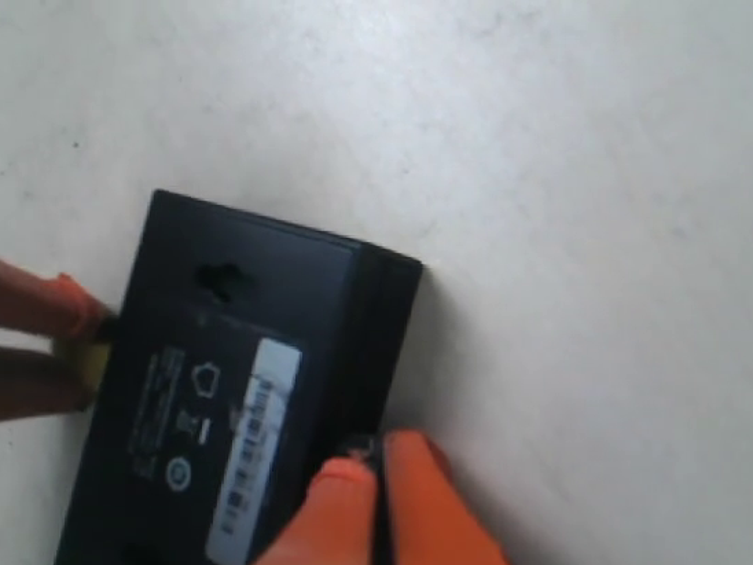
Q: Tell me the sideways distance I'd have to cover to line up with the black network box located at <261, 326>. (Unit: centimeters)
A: left 2.0
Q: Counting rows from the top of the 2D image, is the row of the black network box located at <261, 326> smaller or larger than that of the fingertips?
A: smaller
